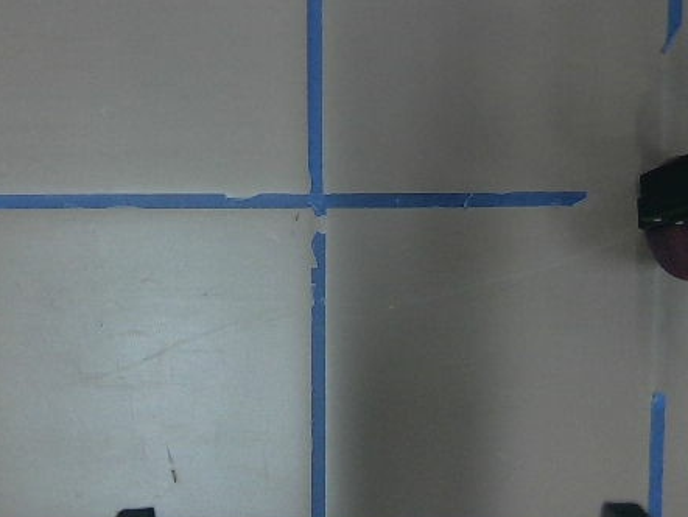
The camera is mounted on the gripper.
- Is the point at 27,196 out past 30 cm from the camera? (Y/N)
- Y.
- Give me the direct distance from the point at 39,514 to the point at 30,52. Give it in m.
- 0.324 m.
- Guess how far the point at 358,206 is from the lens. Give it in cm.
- 49.8 cm.
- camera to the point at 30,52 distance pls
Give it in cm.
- 48.2 cm.
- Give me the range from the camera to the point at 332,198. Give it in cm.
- 49.7 cm.
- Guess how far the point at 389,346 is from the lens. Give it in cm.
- 50.6 cm.
